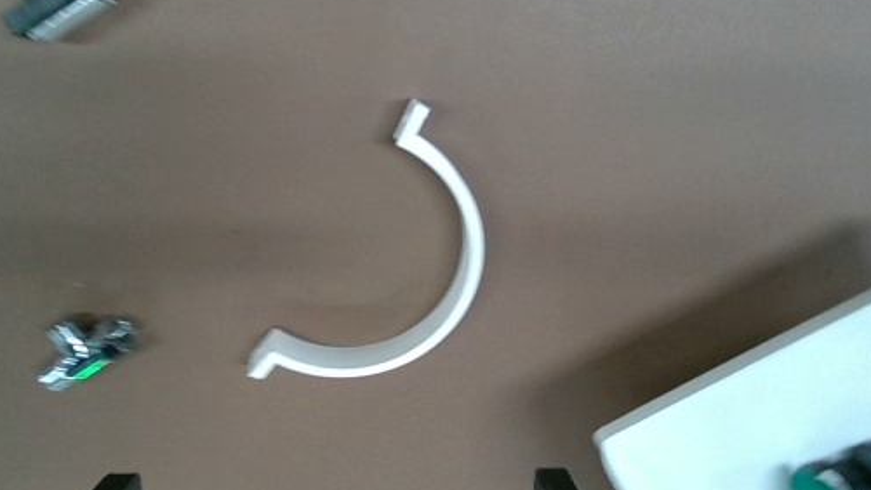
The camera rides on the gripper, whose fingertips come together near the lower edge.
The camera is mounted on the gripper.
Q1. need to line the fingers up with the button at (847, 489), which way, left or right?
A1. right

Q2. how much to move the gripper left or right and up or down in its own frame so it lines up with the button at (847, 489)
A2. 28.5 centimeters to the right / 11.1 centimeters down

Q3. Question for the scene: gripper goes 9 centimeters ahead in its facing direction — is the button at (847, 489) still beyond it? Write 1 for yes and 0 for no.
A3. 1

